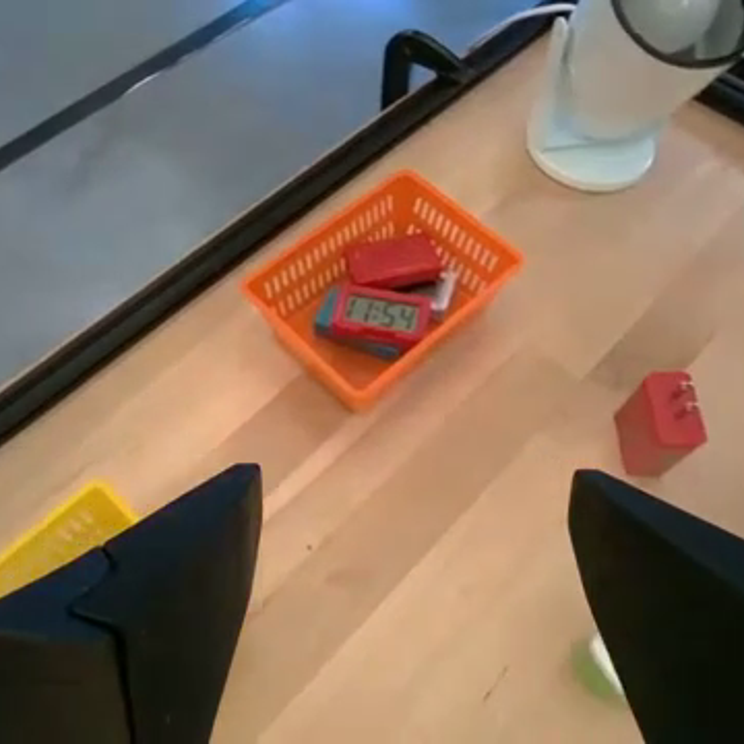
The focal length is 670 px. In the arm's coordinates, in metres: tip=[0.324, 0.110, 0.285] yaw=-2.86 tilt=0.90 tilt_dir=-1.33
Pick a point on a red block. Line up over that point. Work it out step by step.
Red block: pixel (660, 420)
Where the gripper would land: (345, 698)
Error right in the image ~ 0.178 m
Error up in the image ~ 0.138 m
Image right, in the arm's axes = (cos(yaw), sin(yaw)) = (cos(-2.86), sin(-2.86)) = (-0.961, -0.278)
Image up, in the arm's axes = (-sin(yaw), cos(yaw)) = (0.278, -0.961)
Move = error right * image right + error up * image up = 0.178 * (-0.961, -0.278) + 0.138 * (0.278, -0.961) = (-0.133, -0.182) m
Target = tip + move = (0.324, 0.110) + (-0.133, -0.182) = (0.191, -0.072) m
Length of the move = sqrt((-0.133)**2 + (-0.182)**2) = 0.225 m
Lined up to begin with (within 0.02 m)? 0.225 >= 0.02, so no
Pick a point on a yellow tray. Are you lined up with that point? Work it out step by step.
Yellow tray: pixel (94, 515)
Where the gripper would land: (345, 698)
Error right in the image ~ -0.138 m
Error up in the image ~ 0.087 m
Image right, in the arm's axes = (cos(yaw), sin(yaw)) = (cos(-2.86), sin(-2.86)) = (-0.961, -0.278)
Image up, in the arm's axes = (-sin(yaw), cos(yaw)) = (0.278, -0.961)
Move = error right * image right + error up * image up = -0.138 * (-0.961, -0.278) + 0.087 * (0.278, -0.961) = (0.157, -0.045) m
Target = tip + move = (0.324, 0.110) + (0.157, -0.045) = (0.481, 0.065) m
Length of the move = sqrt(0.157**2 + (-0.045)**2) = 0.163 m
Lined up (within 0.02 m)? 0.163 >= 0.02, so no
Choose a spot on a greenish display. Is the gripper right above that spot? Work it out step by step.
Greenish display: pixel (370, 311)
Where the gripper would land: (345, 698)
Error right in the image ~ 0.015 m
Error up in the image ~ 0.229 m
Image right, in the arm's axes = (cos(yaw), sin(yaw)) = (cos(-2.86), sin(-2.86)) = (-0.961, -0.278)
Image up, in the arm's axes = (-sin(yaw), cos(yaw)) = (0.278, -0.961)
Move = error right * image right + error up * image up = 0.015 * (-0.961, -0.278) + 0.229 * (0.278, -0.961) = (0.049, -0.224) m
Target = tip + move = (0.324, 0.110) + (0.049, -0.224) = (0.373, -0.114) m
Length of the move = sqrt(0.049**2 + (-0.224)**2) = 0.229 m
Lined up (within 0.02 m)? 0.229 >= 0.02, so no
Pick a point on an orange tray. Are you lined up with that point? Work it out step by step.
Orange tray: pixel (401, 207)
Where the gripper would land: (345, 698)
Error right in the image ~ 0.039 m
Error up in the image ~ 0.319 m
Image right, in the arm's axes = (cos(yaw), sin(yaw)) = (cos(-2.86), sin(-2.86)) = (-0.961, -0.278)
Image up, in the arm's axes = (-sin(yaw), cos(yaw)) = (0.278, -0.961)
Move = error right * image right + error up * image up = 0.039 * (-0.961, -0.278) + 0.319 * (0.278, -0.961) = (0.051, -0.317) m
Target = tip + move = (0.324, 0.110) + (0.051, -0.317) = (0.375, -0.207) m
Length of the move = sqrt(0.051**2 + (-0.317)**2) = 0.321 m
Lined up (within 0.02 m)? 0.321 >= 0.02, so no
